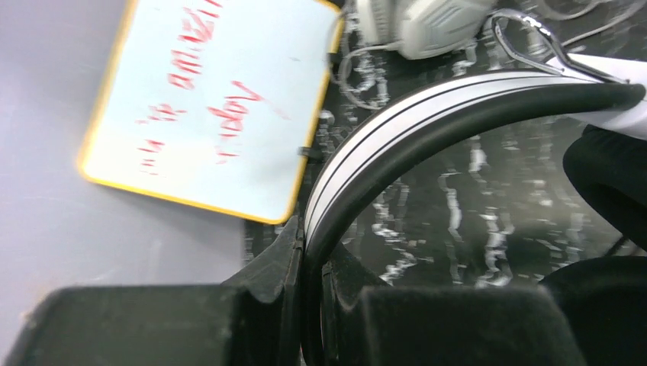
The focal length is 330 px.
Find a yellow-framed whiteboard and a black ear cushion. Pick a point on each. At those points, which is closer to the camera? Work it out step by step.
Yellow-framed whiteboard: pixel (203, 123), depth ≈ 44.6 cm
Black ear cushion: pixel (605, 156), depth ≈ 11.8 cm
Compare the depths: 11.8 < 44.6
Answer: black ear cushion
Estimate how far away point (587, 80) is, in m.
0.092
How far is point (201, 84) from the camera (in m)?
0.442
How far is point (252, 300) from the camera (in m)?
0.040
